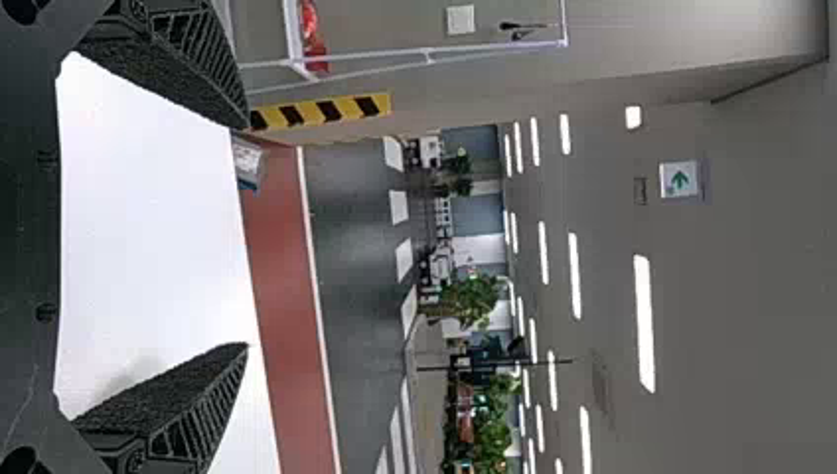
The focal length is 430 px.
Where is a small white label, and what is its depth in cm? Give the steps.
Location: (678, 172)
Edges: (662, 181), (697, 178)
Span in pixels = √((697 − 662)² + (181 − 178)²) = 35 px
Physical span ≈ 22.4 cm
Distance = focal length × physical span ÷ span in pixels = 430 × 22.4 ÷ 35 = 275.2 cm
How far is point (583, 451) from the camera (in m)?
6.483
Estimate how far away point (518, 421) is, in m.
10.595
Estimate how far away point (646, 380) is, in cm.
399.2
